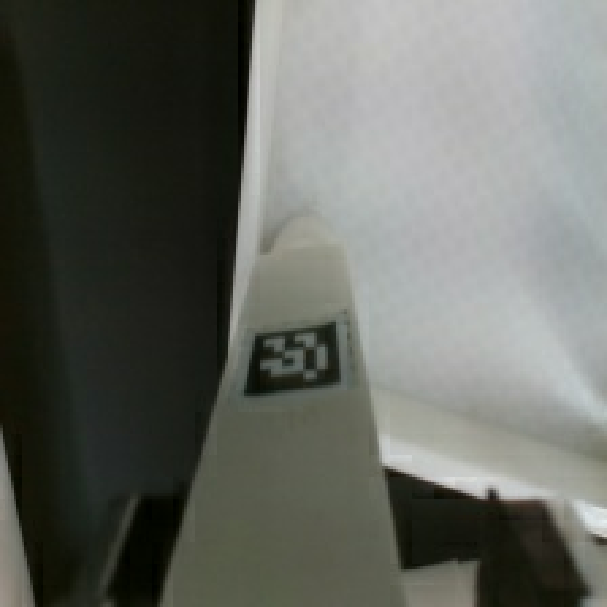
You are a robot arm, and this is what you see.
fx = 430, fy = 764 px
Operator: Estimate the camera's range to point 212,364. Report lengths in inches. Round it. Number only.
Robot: 7
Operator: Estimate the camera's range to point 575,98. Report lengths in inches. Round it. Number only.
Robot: 6
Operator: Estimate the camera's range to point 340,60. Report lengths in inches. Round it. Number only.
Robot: 6
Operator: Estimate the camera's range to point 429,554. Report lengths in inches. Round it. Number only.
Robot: 8
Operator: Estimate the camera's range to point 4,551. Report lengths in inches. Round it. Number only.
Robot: 7
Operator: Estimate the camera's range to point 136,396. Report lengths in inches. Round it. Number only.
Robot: 7
